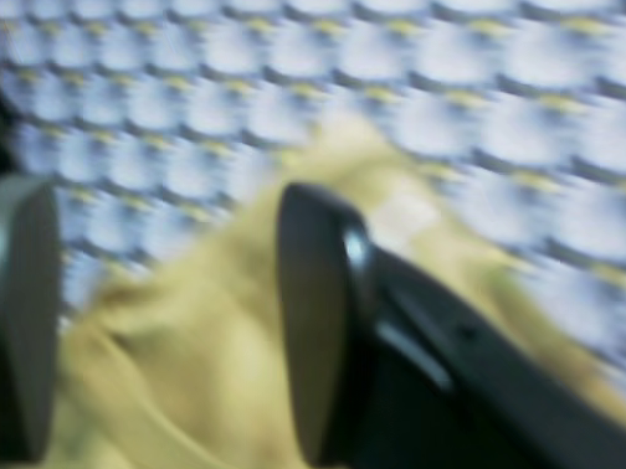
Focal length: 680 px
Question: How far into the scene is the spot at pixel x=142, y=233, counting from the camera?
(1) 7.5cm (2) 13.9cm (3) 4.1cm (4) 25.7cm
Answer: (4) 25.7cm

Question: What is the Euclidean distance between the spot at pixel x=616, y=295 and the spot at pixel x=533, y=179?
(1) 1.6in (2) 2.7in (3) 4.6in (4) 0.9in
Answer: (1) 1.6in

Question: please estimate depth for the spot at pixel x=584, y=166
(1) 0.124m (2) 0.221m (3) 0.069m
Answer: (2) 0.221m

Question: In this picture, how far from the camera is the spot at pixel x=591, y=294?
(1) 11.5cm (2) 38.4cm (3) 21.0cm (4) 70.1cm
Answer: (3) 21.0cm

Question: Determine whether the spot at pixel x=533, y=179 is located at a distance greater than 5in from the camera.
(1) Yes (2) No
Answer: (1) Yes

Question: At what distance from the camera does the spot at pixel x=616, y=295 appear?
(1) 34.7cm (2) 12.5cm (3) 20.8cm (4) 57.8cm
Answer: (3) 20.8cm

